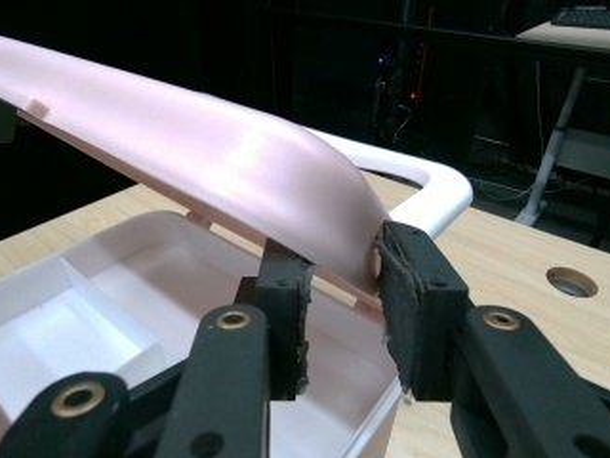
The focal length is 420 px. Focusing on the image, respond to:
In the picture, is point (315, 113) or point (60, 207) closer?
point (60, 207)

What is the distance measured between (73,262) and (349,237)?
235 mm

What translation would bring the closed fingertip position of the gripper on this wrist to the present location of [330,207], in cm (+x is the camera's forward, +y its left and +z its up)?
(-2.2, 0.4, 1.1)

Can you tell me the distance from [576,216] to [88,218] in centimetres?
186.8

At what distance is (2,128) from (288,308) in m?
0.20

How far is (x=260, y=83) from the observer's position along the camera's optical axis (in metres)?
1.50

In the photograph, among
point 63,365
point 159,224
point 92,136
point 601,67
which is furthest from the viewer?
point 601,67

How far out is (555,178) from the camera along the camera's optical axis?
5.934 ft

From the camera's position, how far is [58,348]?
0.764 ft

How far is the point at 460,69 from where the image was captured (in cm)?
165.9

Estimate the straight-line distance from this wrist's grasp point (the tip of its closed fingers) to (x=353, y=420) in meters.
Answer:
0.12

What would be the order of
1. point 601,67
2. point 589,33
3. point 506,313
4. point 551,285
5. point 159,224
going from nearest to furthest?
point 506,313 → point 159,224 → point 551,285 → point 601,67 → point 589,33

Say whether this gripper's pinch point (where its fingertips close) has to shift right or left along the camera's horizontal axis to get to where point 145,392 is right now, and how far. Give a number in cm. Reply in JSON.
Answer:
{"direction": "left", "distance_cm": 3.5}

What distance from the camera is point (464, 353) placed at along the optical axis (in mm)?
71

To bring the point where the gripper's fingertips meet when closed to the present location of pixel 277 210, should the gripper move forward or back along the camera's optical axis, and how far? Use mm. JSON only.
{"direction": "back", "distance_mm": 25}

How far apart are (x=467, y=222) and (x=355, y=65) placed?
1.21 meters

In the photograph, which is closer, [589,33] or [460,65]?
[589,33]

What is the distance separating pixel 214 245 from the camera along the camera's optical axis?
0.28 m

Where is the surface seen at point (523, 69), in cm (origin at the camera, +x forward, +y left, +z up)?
(178.8, -95.2, 69.5)

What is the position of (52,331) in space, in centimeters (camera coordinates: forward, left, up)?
(24.3, 14.8, -6.0)

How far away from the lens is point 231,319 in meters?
0.07

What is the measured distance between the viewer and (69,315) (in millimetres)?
252

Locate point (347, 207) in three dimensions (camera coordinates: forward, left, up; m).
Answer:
(0.093, -0.010, 0.005)

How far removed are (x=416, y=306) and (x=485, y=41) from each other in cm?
112.4

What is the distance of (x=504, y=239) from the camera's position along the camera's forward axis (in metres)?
0.51

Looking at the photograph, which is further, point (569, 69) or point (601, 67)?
point (569, 69)

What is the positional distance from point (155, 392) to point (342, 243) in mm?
47
